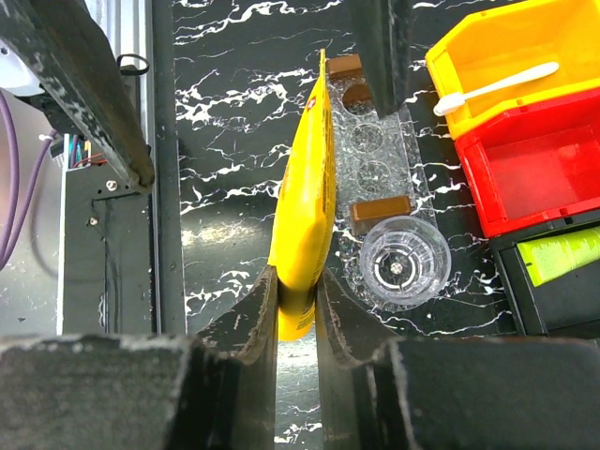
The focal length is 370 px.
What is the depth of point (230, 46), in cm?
52.9
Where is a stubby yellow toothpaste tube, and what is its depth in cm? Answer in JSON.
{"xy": [548, 257], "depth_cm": 37.4}
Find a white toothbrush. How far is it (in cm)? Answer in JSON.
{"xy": [451, 102], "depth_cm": 40.9}
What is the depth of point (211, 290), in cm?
45.6
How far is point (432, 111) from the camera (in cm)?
47.0
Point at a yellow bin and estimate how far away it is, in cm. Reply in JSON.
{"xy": [497, 42], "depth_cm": 44.8}
